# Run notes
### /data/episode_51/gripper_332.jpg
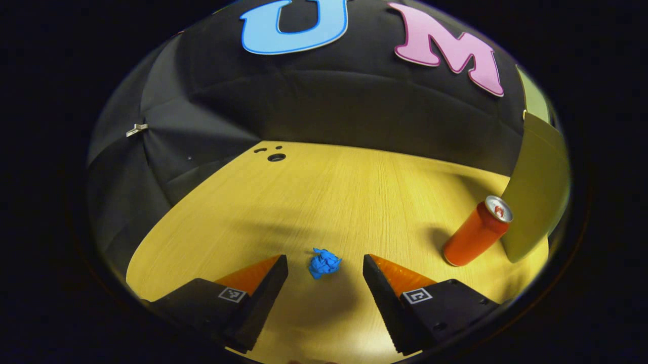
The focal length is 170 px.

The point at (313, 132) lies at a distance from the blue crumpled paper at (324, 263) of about 39.6 centimetres.
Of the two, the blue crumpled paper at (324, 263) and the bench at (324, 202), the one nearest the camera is the blue crumpled paper.
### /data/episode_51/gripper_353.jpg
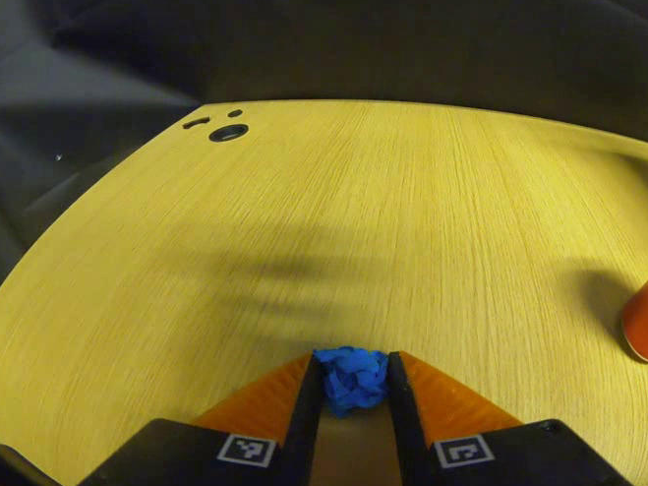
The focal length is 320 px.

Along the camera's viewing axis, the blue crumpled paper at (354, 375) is 12.8 centimetres out.
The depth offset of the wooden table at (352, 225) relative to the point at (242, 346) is 6.3 centimetres.
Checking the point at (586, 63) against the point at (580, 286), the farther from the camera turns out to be the point at (586, 63).
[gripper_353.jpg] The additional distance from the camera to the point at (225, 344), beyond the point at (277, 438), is 8.7 centimetres.
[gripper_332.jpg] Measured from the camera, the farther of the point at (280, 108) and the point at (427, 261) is the point at (280, 108).
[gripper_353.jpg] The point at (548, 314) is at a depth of 15.5 centimetres.
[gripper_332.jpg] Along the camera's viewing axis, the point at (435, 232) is 21.7 centimetres out.
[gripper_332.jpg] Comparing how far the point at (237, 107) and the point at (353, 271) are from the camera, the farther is the point at (237, 107).
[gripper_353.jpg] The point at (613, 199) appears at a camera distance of 22.2 centimetres.
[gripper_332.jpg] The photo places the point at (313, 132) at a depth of 44.9 centimetres.
